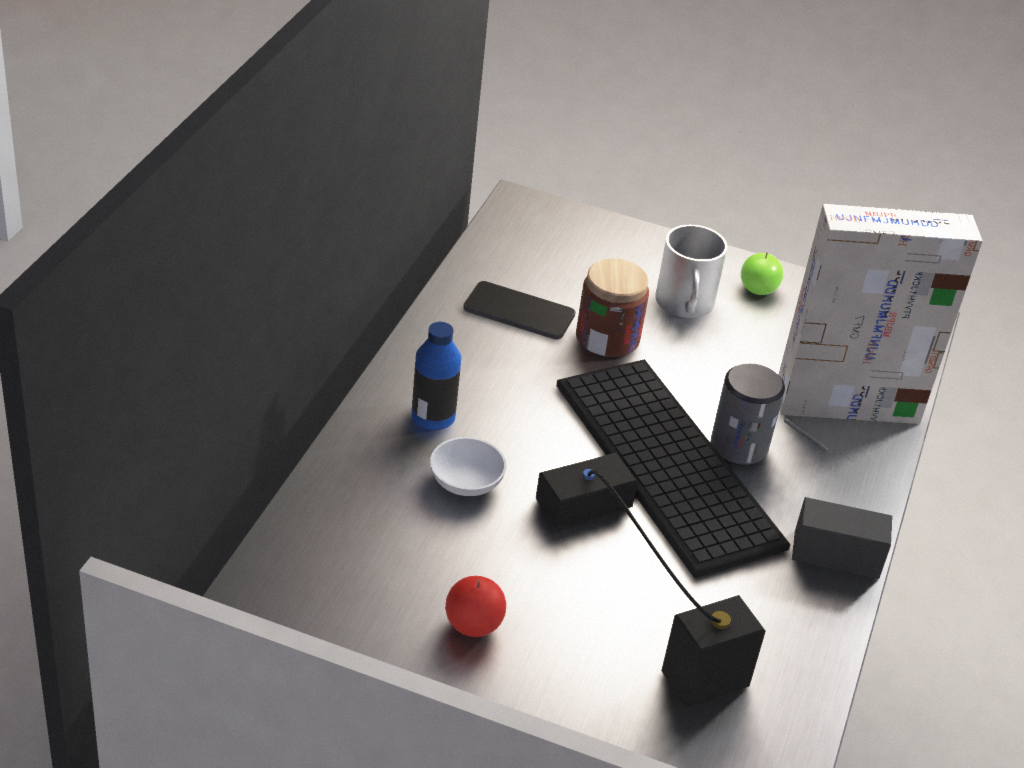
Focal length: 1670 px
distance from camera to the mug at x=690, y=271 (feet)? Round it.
About 7 feet from the camera.
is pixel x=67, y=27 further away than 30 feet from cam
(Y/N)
N
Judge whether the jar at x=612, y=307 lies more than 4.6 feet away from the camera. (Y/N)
Y
